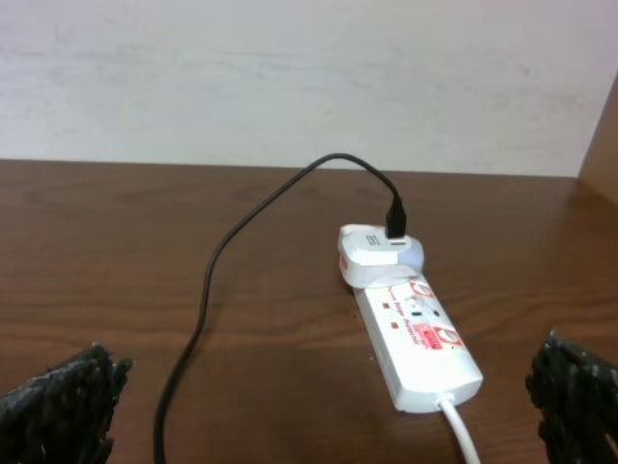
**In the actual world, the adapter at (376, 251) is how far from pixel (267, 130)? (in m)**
0.308

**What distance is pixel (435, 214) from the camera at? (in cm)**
52.6

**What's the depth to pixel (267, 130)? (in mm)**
583

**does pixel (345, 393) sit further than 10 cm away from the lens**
Yes.

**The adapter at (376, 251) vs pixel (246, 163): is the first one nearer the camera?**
Yes.

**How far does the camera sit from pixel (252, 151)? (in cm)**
59.7

